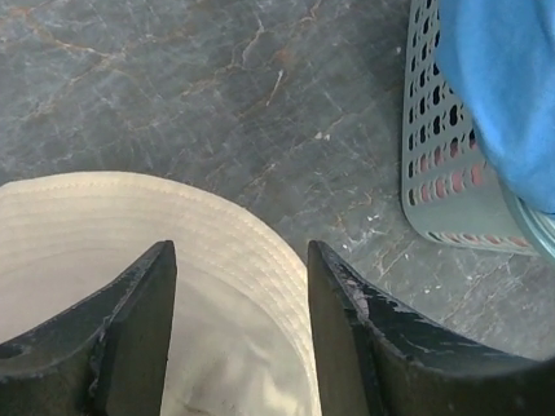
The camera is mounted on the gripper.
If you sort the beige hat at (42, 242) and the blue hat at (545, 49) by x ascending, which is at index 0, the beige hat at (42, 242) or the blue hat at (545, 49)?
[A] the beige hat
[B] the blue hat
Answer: [A] the beige hat
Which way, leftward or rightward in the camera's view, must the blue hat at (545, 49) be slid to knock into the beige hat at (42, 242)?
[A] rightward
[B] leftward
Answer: [B] leftward
